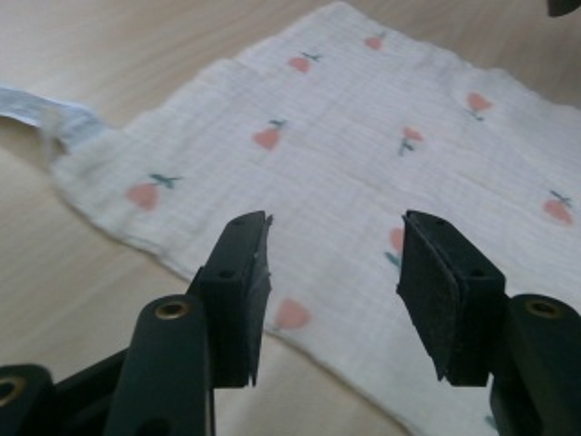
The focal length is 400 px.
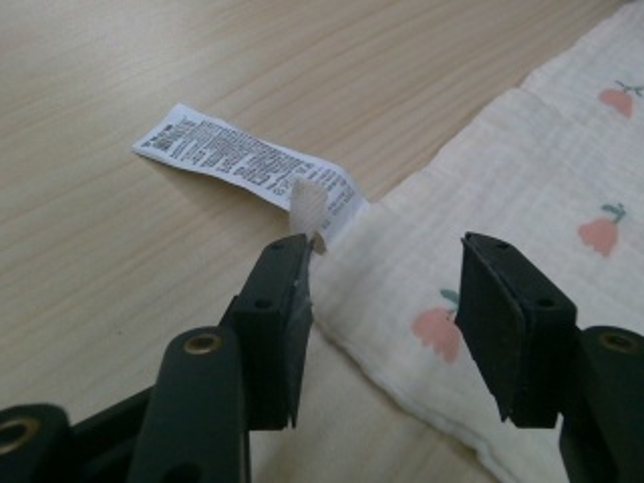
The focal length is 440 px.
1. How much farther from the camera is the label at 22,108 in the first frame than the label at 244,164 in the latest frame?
6.1 cm
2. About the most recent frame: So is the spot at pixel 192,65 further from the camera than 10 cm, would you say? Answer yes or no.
yes
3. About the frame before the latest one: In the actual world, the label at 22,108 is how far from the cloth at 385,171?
about 21.3 cm
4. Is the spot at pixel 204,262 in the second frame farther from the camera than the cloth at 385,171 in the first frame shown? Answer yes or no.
no
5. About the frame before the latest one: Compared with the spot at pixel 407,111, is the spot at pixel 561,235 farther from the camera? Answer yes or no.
no
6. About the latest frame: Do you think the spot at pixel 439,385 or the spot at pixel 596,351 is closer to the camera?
the spot at pixel 596,351
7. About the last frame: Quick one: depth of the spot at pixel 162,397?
about 5.9 cm
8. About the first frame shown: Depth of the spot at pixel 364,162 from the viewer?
about 23.6 cm
